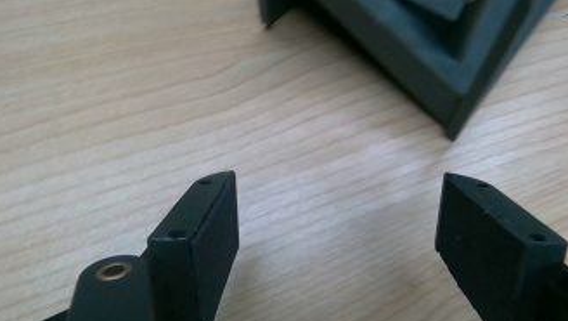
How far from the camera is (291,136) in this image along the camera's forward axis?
13.9cm

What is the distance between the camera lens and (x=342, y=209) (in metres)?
0.12

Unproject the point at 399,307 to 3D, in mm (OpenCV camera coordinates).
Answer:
(35, 44, 108)

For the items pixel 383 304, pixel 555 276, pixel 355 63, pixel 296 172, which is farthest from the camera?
pixel 355 63

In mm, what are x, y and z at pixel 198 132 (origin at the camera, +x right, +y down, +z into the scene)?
(-31, -10, 141)

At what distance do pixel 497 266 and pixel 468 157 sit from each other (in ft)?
0.23

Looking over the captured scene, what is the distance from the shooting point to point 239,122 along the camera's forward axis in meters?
0.14

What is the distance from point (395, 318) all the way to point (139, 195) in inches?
3.59

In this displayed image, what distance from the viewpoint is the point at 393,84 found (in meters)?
0.15

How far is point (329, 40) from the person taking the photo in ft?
0.53

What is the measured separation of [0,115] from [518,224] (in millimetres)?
171

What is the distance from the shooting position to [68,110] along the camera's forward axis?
146 mm

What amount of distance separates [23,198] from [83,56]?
0.209 ft

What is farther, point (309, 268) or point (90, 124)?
point (90, 124)

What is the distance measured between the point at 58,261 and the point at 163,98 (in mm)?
67

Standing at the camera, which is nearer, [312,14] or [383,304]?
[383,304]

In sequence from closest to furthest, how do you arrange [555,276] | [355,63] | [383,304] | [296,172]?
[555,276] → [383,304] → [296,172] → [355,63]

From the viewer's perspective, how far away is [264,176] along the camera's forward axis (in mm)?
131

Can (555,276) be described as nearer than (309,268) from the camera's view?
Yes

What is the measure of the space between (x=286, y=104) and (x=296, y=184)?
0.03 metres

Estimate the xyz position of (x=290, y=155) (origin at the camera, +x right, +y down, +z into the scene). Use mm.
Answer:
(2, -2, 135)

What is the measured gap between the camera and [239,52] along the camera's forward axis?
160mm

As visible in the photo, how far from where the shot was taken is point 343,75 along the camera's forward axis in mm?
153
